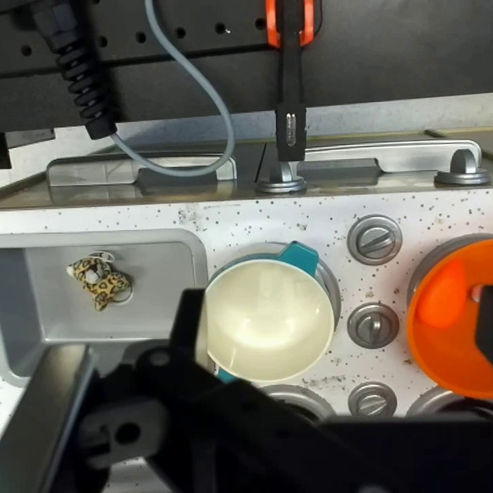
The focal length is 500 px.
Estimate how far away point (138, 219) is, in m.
0.53
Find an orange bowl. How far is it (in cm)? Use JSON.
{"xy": [439, 357], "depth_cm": 47.3}
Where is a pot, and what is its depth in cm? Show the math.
Pixel: (268, 320)
Endpoints: (249, 260), (286, 378)
Size in the image = sqrt((286 - 249)^2 + (378 - 260)^2) = 124 px
Real size ≈ 12.3 cm
Depth = focal length * real size / size in the image = 500 * 12.3 / 124 = 49.6 cm
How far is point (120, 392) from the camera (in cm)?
10.9
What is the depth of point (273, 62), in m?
0.33
